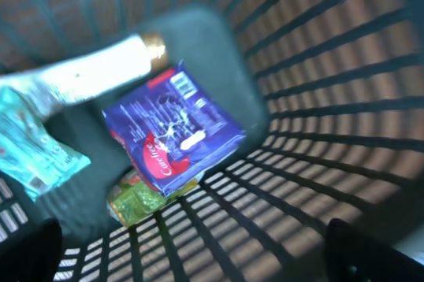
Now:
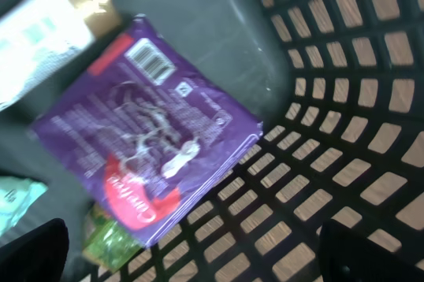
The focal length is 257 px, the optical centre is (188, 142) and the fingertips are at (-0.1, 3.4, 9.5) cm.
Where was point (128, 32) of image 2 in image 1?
[174, 68]
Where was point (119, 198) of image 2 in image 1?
[151, 157]
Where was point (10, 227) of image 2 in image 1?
[56, 185]
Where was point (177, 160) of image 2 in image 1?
[191, 140]
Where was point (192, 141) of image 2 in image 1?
[201, 131]
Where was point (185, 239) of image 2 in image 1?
[183, 210]
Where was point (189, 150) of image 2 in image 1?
[199, 135]
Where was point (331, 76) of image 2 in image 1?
[291, 116]
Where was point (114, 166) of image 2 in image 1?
[151, 139]
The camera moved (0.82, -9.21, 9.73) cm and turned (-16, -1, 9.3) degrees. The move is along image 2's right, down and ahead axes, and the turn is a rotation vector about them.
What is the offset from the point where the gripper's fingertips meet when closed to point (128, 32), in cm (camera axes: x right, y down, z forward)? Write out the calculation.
In image 1: (174, 68)
Lens distortion: small
Corrected for the turn = (174, 68) rotated by (16, 1, -9.3) degrees = (157, -15)
Parallax in y = -15 - 32 = -47 px
Pixels from centre = -15 - 142 = -157 px
Depth = (focal length * move down - pixels from centre * move ahead) / parallax = (257 * (-9.21) - (-157) * 9.73) / (-47) = (-2366.97 - (-1527.61)) / (-47) = -839.36 / (-47) = 17.9 cm
Right of the camera = (x - centre x) * depth / focal length = (128 - 188) * 17.9 / 257 = -4.2 cm
Down from the camera = (y - centre y) * depth / focal length = (32 - 142) * 17.9 / 257 = -7.7 cm
From the fingertips = (right, down, depth) - fingertips = (-4.2, -7.7, 17.9) - (-0.1, 3.4, 9.5) = (-4.1, -11.1, 8.4) cm
Is that point where the fingertips would close? no
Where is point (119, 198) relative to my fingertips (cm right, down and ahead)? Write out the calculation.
In image 1: (151, 157)
Lens distortion: small
Corrected for the turn = (151, 157) rotated by (16, 1, -9.3) degrees = (152, 90)
Parallax in y = 90 - 198 = -108 px
Pixels from centre = 90 - 142 = -52 px
Depth = (focal length * move down - pixels from centre * move ahead) / parallax = (257 * (-9.21) - (-52) * 9.73) / (-108) = (-2366.97 - (-505.96)) / (-108) = -1861.01 / (-108) = 17.2 cm
Right of the camera = (x - centre x) * depth / focal length = (119 - 188) * 17.2 / 257 = -4.6 cm
Down from the camera = (y - centre y) * depth / focal length = (198 - 142) * 17.2 / 257 = 3.7 cm
From the fingertips = (right, down, depth) - fingertips = (-4.6, 3.7, 17.2) - (-0.1, 3.4, 9.5) = (-4.5, 0.3, 7.7) cm
Is that point where the fingertips would close? no
